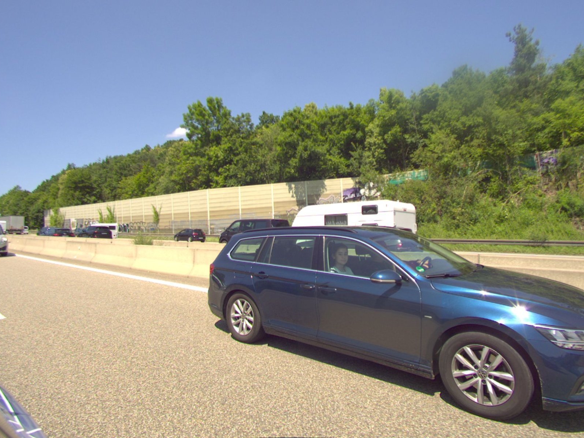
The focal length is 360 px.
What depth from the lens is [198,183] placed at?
51307 mm

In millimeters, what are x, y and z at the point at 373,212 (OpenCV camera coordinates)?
(3362, -254, 15082)

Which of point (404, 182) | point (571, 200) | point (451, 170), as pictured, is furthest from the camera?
point (404, 182)

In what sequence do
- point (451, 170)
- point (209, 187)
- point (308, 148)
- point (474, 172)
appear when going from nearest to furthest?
point (474, 172) < point (451, 170) < point (308, 148) < point (209, 187)

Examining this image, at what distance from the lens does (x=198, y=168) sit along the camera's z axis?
50454mm

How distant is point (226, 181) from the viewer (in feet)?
149

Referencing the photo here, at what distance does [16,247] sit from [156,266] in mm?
17486

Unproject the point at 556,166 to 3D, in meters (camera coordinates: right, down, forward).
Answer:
(21.88, -4.23, 30.01)

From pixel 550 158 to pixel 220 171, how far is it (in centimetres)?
3420

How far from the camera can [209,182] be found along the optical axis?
1929 inches

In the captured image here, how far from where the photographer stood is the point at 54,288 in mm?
8742

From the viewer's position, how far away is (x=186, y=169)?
4978cm

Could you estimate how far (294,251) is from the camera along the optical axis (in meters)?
4.73

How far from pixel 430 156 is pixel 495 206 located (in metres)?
6.86

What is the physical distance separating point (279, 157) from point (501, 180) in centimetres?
2313

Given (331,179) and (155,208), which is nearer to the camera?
(331,179)

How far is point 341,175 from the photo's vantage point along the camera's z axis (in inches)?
1717

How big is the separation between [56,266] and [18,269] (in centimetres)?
133

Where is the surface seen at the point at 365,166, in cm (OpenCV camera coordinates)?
(807, -563, 4017)

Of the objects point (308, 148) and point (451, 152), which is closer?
point (451, 152)

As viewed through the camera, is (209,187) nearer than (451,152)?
No

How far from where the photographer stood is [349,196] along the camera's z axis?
40708mm

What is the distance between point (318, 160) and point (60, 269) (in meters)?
33.3
